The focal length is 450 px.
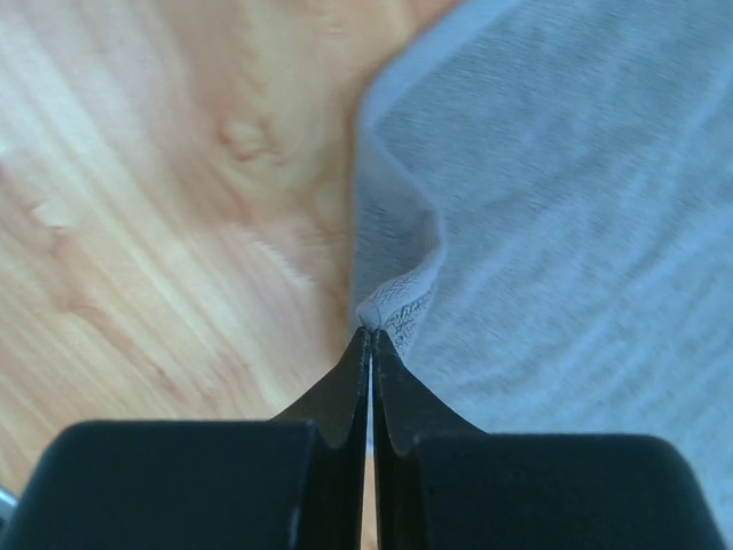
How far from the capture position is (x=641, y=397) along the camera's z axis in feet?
1.053

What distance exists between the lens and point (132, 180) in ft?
0.532

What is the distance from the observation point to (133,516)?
0.097 feet

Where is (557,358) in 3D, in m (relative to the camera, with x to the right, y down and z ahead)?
(0.115, 0.050, 0.280)

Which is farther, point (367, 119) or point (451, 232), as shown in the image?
point (451, 232)

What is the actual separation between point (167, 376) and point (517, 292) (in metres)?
0.182

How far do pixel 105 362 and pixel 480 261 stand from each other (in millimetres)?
179

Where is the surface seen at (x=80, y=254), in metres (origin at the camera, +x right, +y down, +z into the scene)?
(-0.111, -0.009, 0.167)

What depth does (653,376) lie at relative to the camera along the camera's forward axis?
1.032 feet

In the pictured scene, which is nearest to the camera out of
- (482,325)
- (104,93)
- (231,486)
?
(231,486)

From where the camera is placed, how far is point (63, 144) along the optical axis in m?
0.151

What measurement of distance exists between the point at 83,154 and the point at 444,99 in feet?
0.456

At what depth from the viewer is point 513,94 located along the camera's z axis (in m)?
0.197

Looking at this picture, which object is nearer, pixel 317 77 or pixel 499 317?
pixel 317 77

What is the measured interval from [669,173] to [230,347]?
0.826 ft

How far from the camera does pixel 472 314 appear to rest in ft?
0.801

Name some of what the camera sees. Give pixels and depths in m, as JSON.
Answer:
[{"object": "grey towel", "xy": [573, 206], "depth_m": 0.235}]

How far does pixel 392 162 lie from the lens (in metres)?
0.188
